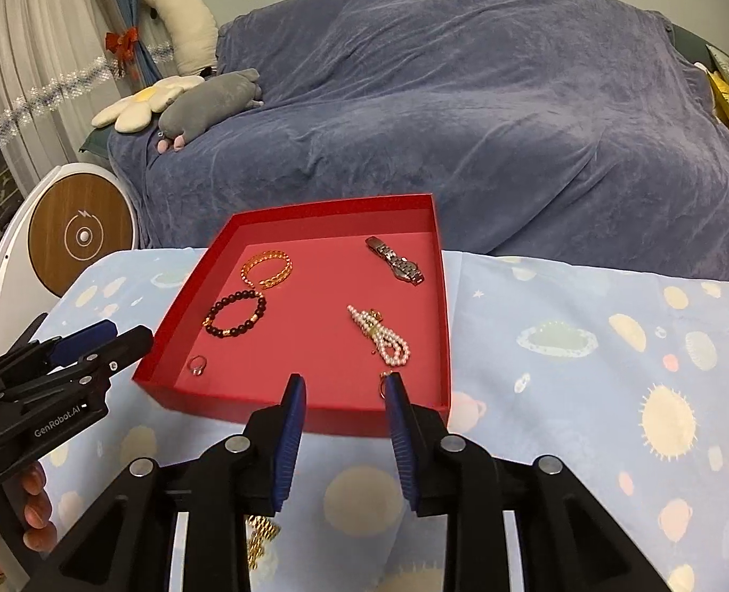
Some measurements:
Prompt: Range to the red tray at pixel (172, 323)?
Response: 265 mm

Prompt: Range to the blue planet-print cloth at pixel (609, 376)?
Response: 199 mm

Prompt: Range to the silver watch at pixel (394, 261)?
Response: 328 mm

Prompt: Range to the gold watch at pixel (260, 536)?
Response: 165 mm

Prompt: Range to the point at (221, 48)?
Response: 1138 mm

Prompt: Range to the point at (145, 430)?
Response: 228 mm

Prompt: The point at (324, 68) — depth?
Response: 979 mm

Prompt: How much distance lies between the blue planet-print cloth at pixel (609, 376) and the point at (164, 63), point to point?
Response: 2131 mm

